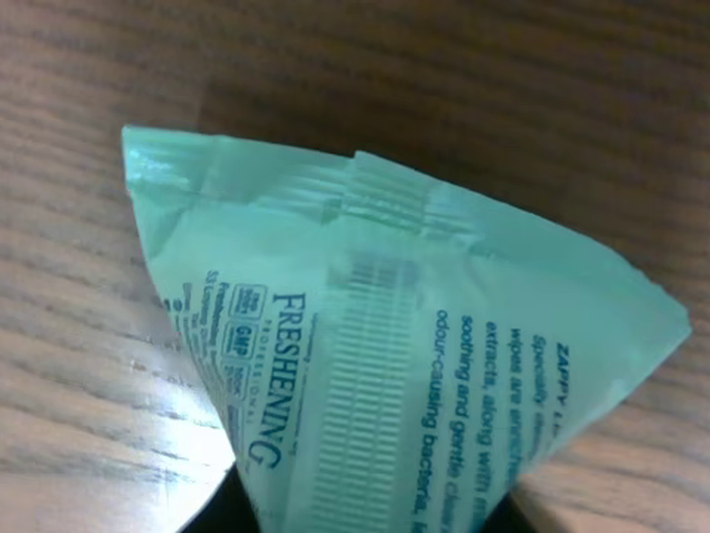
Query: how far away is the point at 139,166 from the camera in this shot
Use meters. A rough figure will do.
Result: 0.08
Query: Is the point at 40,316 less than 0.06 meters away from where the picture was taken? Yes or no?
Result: no
